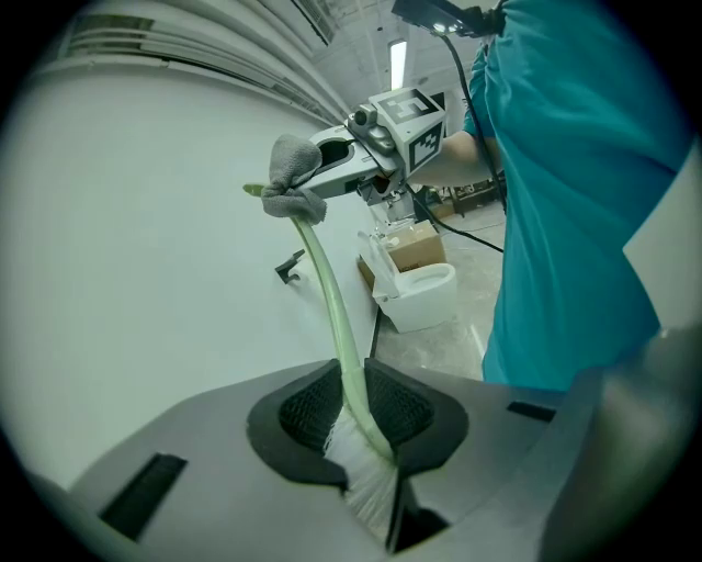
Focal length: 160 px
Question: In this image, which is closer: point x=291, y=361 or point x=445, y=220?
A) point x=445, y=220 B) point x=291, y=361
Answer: B

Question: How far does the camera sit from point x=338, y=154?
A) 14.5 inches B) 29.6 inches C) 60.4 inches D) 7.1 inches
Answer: D

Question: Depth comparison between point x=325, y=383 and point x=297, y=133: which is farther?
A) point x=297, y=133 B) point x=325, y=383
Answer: A

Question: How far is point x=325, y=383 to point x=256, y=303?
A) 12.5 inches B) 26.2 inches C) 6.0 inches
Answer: B

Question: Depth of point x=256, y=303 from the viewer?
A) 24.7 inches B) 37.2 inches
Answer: A

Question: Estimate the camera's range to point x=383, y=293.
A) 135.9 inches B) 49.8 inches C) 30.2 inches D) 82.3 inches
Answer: B

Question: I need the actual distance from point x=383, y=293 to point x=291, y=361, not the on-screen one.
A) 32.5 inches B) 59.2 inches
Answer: A

